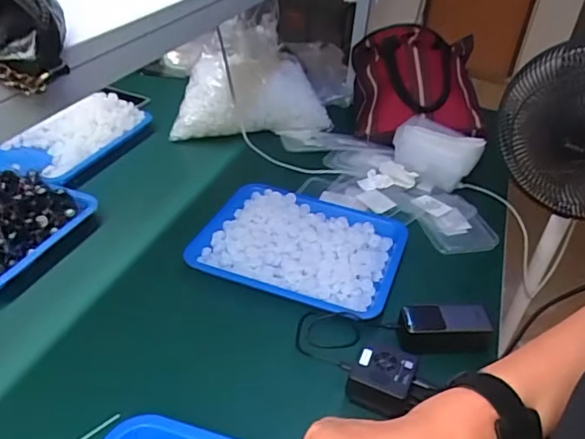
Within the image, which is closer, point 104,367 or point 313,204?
point 104,367

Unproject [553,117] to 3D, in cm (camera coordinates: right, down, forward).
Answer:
(43.1, -16.9, 83.5)

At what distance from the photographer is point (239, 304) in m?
0.810

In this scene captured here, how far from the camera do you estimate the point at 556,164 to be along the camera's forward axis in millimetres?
809

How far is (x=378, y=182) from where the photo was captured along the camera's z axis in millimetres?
1023

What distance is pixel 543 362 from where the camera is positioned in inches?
14.24

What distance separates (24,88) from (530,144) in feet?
2.396

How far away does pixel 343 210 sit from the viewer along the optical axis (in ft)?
3.105

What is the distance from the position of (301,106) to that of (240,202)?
307 millimetres

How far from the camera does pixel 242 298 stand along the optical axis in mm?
816

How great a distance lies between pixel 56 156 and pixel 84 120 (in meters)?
0.093

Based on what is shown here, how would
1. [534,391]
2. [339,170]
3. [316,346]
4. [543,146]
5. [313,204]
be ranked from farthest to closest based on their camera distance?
[339,170]
[313,204]
[543,146]
[316,346]
[534,391]

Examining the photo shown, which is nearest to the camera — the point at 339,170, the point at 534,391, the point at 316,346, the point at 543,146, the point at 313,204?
the point at 534,391

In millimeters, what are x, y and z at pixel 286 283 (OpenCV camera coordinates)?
(-8, 98, 800)

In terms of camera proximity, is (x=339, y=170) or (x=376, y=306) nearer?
(x=376, y=306)

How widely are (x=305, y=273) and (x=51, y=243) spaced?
0.403 meters

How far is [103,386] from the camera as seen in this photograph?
740 mm

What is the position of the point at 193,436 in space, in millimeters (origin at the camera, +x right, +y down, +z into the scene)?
(-111, 245, 595)

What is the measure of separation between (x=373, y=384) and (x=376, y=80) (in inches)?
30.45

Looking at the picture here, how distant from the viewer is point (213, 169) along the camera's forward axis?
1.065 m

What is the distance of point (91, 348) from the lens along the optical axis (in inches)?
29.54

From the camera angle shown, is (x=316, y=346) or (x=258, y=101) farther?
(x=258, y=101)

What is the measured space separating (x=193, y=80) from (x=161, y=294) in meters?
0.463
